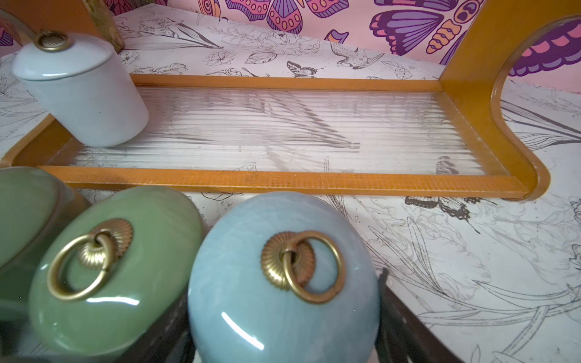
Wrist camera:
If this picture were rotated 180 degrees, would the white canister at [69, 70] end up to the right or left of the light blue canister at [255, 322]?
Answer: right
If the white canister at [69, 70] were pushed sideways toward the image's nearest edge, would it go right or left?
Answer: left
If the two objects were slid sideways until they lined up along the camera's line of sight, which would block the other from view, the light blue canister at [255, 322] or the white canister at [69, 70]?
Answer: the light blue canister
A robot ignoring depth compares the image sizes of the light blue canister at [255, 322] and the white canister at [69, 70]. Would it underestimate or overestimate the true size of the light blue canister at [255, 322] relative to the white canister at [69, 70]?
Answer: overestimate
Trimming the image from the bottom edge upward, which of the white canister at [69, 70] or the light blue canister at [255, 322] stays visible longer?
Answer: the white canister
